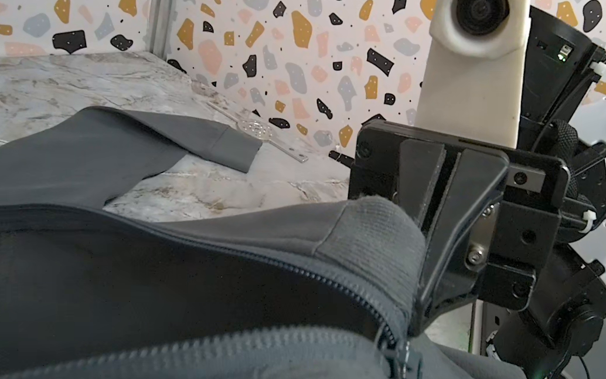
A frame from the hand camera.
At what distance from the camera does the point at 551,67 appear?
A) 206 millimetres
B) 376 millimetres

A

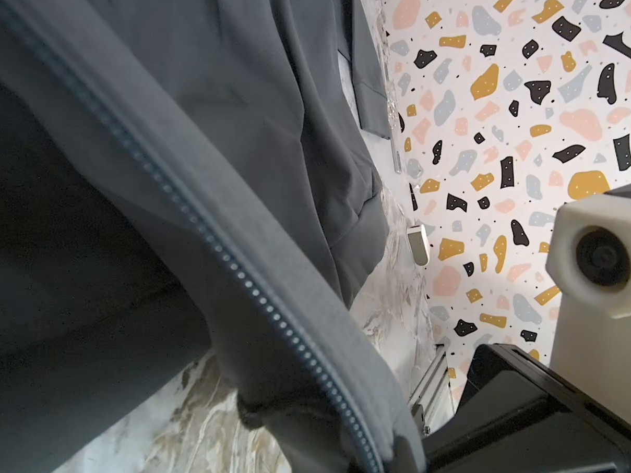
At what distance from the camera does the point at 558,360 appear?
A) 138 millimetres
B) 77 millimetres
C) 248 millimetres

A

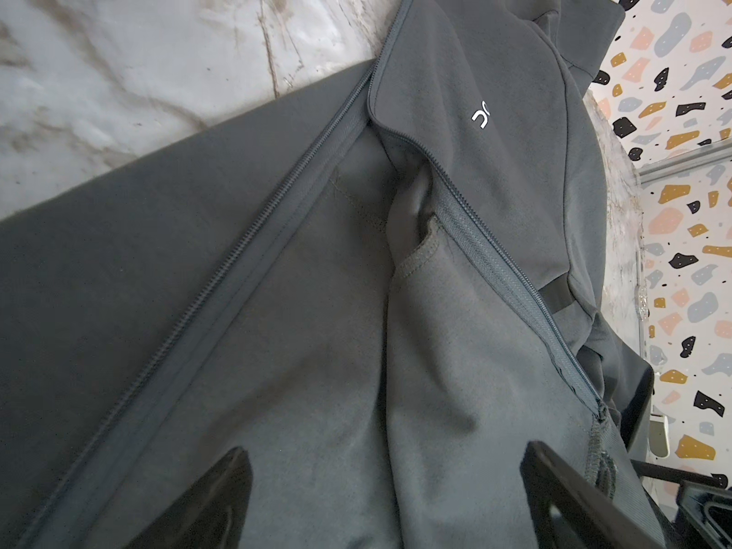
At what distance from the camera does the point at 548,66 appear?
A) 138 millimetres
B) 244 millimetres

B

